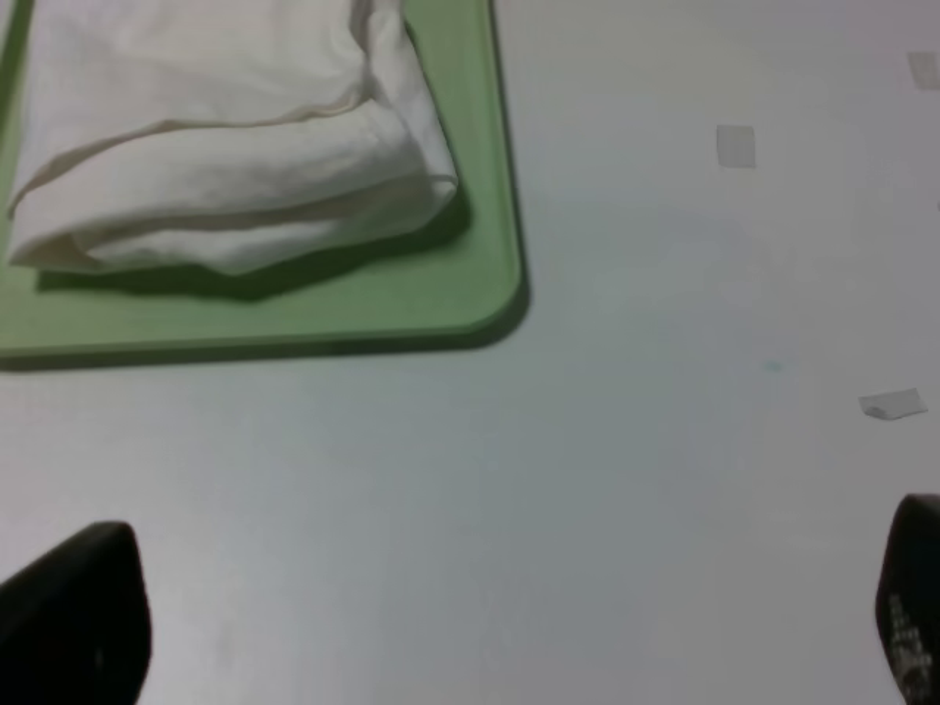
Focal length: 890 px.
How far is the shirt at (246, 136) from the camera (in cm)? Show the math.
Real size ≈ 18.6 cm
Opposite edges: (21, 136), (442, 136)
Apparent size = 442 − 21 = 421 px
Depth = focal length × real size ÷ apparent size = 890 × 18.6 ÷ 421 = 39.3 cm
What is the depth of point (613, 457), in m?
0.349
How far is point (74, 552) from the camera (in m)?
0.109
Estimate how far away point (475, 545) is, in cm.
32.8
